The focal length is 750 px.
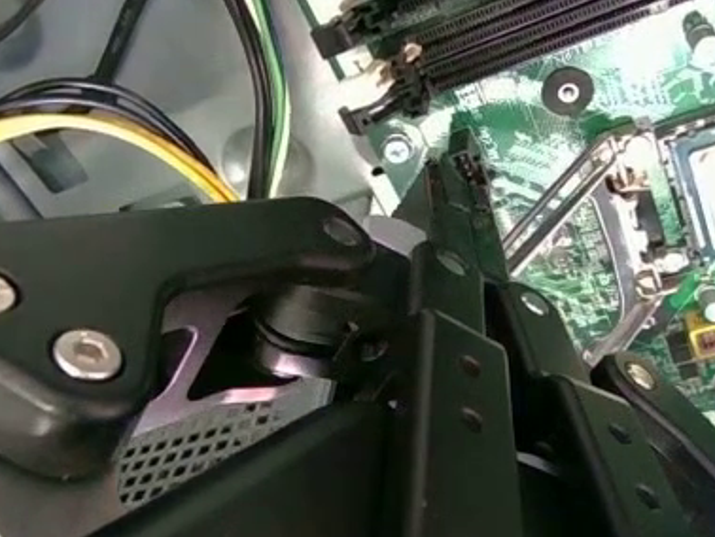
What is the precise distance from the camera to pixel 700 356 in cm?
20.6

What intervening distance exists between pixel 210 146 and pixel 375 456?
0.144 meters

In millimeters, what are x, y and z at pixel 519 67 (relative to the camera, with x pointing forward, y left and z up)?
(171, -37, 47)

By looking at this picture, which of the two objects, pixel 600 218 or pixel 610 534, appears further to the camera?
pixel 600 218

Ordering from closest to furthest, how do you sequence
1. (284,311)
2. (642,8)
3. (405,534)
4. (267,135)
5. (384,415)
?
(405,534), (384,415), (284,311), (642,8), (267,135)

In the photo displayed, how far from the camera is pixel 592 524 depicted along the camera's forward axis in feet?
0.271

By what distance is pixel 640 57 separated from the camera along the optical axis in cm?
16.6

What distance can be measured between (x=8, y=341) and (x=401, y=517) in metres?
0.040

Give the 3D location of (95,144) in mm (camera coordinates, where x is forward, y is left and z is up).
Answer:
(213, 74, 35)

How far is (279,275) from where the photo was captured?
104mm

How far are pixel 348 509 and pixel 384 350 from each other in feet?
0.104

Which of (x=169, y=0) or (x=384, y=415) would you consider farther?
(x=169, y=0)

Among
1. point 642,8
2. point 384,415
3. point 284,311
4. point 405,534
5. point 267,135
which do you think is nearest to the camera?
point 405,534

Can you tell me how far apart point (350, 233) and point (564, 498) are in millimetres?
50

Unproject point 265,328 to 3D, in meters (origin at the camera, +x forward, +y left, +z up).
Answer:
(0.112, 0.014, -0.009)

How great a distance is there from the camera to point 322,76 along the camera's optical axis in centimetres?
19.0

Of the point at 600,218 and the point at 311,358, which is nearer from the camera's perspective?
the point at 311,358

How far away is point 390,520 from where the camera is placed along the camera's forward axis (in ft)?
0.234

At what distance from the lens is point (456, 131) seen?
0.183 meters

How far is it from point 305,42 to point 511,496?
136 millimetres

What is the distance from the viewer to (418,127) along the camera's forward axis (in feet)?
0.607

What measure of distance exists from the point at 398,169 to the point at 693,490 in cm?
11.4

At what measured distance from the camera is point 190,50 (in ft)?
0.631
